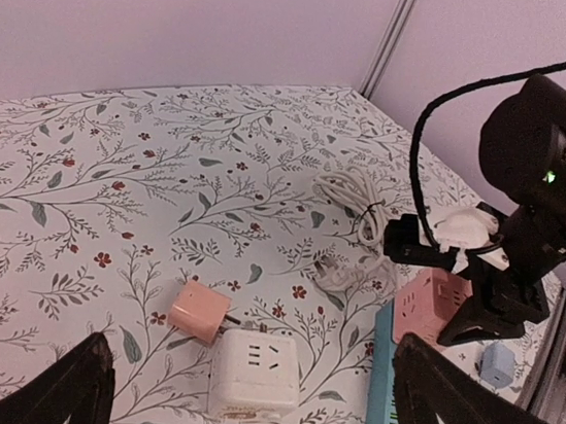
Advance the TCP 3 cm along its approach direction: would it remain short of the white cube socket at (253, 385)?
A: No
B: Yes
B: Yes
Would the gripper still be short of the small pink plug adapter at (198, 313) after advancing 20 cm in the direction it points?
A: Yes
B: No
B: No
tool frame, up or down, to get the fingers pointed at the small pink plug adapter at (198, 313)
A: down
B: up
A: down
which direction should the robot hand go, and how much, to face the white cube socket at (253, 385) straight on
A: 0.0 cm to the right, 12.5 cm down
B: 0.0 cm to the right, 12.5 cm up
A: 0.0 cm to the right, 12.5 cm down
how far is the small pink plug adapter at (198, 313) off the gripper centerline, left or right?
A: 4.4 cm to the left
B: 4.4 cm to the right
A: 4.4 cm to the left
